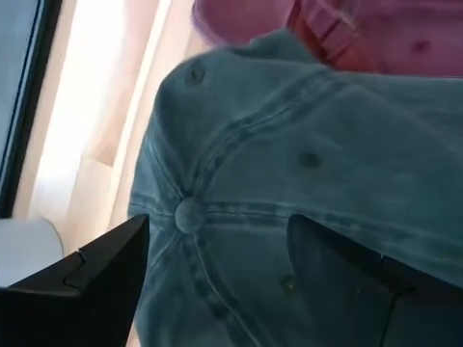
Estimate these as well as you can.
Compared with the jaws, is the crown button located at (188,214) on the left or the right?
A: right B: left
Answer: B
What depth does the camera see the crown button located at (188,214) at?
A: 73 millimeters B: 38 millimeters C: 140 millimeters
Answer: C
